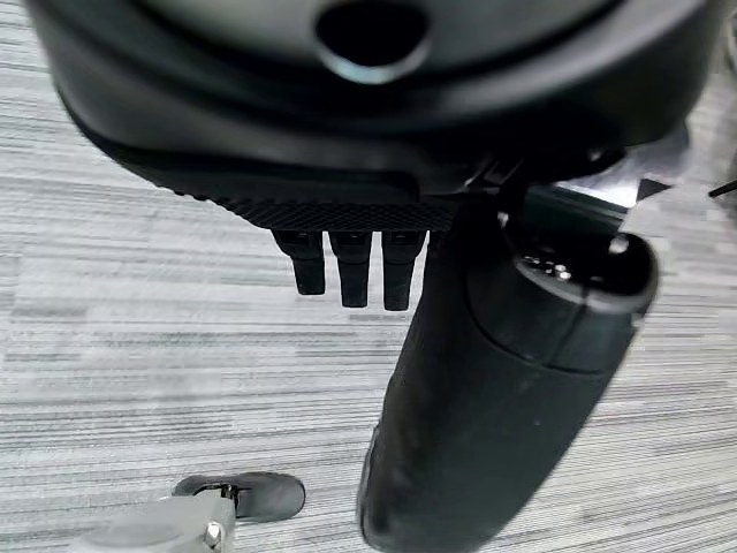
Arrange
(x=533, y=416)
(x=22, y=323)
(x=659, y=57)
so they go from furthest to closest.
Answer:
(x=22, y=323) → (x=533, y=416) → (x=659, y=57)

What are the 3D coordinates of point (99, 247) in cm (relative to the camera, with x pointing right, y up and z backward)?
(-45.3, 6.7, -55.5)

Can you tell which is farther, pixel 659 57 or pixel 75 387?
pixel 75 387

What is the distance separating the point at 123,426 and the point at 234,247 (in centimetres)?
31.5

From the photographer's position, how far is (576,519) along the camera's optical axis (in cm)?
69.6

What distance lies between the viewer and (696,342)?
934mm

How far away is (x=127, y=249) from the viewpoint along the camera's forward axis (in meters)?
0.56

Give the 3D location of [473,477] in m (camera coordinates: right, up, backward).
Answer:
(0.018, -0.038, -0.072)

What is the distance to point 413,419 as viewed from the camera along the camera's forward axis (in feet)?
0.23

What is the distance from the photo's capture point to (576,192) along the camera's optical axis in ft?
0.18

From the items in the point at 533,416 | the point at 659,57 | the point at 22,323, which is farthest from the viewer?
the point at 22,323

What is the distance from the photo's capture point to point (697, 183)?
1117mm

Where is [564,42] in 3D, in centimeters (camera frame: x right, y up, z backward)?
(2.1, 2.9, -4.1)

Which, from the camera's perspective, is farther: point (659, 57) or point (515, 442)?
point (515, 442)

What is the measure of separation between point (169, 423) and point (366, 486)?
0.56 m

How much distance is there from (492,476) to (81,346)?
0.66 meters

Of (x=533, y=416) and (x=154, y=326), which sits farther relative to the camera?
(x=154, y=326)

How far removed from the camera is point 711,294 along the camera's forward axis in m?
1.01

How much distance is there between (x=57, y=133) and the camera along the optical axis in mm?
575

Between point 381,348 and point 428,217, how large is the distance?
0.57 m

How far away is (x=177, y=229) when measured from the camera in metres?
0.59

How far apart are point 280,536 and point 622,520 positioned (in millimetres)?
691
